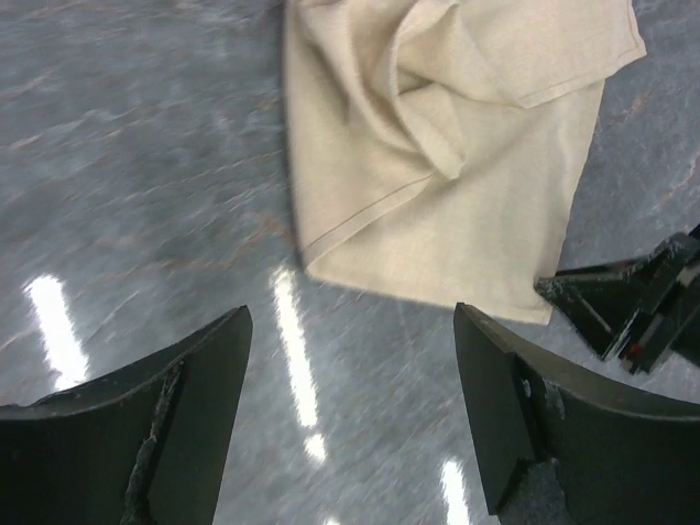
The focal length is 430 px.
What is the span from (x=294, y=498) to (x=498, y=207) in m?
0.25

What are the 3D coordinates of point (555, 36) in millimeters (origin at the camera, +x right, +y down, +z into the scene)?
(168, -185, 348)

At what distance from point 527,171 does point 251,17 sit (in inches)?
9.11

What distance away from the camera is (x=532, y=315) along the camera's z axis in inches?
14.00

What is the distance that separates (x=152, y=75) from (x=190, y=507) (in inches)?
8.46

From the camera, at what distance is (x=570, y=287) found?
32.2 centimetres

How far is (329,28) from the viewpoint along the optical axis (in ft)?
0.77

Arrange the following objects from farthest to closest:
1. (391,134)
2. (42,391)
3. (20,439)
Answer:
(391,134) > (42,391) > (20,439)

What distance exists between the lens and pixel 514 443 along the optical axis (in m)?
0.09

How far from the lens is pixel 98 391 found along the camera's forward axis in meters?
0.08

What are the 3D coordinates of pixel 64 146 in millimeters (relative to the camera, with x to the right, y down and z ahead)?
(-142, -58, 215)

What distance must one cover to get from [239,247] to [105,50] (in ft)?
0.40

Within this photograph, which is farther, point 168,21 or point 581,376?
point 168,21

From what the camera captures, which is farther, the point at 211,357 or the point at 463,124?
the point at 463,124

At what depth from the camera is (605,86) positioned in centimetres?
38.2

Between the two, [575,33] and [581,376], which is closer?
[581,376]

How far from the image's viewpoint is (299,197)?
263 mm

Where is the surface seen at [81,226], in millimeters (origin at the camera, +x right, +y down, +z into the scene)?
(-136, -18, 220)

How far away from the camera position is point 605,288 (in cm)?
29.5

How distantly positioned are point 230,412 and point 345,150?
0.19 metres

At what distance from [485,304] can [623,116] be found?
233mm

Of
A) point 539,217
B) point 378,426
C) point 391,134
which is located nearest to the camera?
point 391,134

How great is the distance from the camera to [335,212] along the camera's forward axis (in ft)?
0.90
